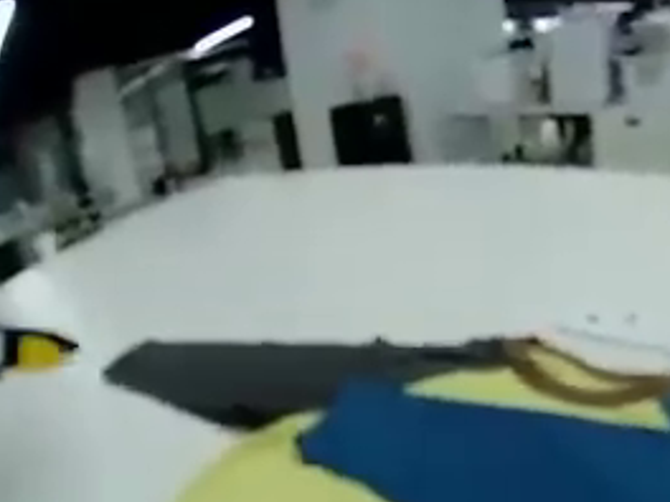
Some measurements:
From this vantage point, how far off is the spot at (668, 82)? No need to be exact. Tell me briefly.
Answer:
The spot at (668, 82) sits about 1.9 m away.
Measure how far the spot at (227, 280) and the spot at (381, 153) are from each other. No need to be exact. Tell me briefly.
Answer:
About 2.1 m apart.
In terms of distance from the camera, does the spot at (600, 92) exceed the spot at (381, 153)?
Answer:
no
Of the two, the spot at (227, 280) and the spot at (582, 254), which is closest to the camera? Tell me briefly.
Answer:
The spot at (582, 254) is the nearer one.
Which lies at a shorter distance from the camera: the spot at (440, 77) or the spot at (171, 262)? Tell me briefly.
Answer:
The spot at (171, 262) is closest.
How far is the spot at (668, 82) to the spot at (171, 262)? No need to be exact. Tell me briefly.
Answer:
That's roughly 2.1 m.
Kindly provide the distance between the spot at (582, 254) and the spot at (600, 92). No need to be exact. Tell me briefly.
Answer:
roughly 1.9 m
